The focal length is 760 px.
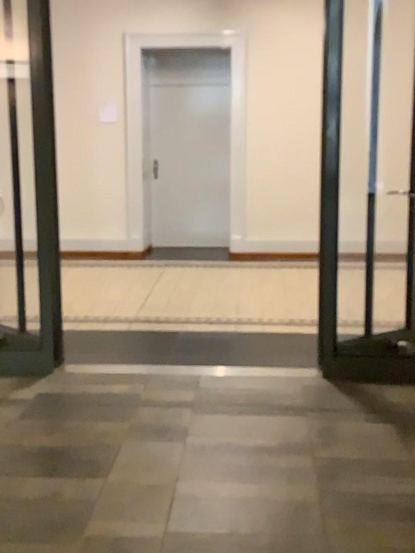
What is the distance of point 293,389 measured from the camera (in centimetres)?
440

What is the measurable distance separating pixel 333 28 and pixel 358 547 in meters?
2.82

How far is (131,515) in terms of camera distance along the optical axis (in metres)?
3.03

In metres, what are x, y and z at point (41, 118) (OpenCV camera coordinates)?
(-0.99, -0.94, 4.45)

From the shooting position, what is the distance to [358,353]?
4.73m

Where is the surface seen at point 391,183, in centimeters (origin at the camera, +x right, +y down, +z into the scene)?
(117, -60, 484)

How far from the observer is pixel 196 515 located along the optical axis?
3034mm

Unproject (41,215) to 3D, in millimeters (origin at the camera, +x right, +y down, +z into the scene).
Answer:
(-994, -362, 4501)

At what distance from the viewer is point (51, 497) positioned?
3.18 meters

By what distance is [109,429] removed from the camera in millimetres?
3862

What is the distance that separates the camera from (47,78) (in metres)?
4.40

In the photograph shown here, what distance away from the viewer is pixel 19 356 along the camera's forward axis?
15.7 ft

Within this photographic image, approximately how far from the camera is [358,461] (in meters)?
3.50
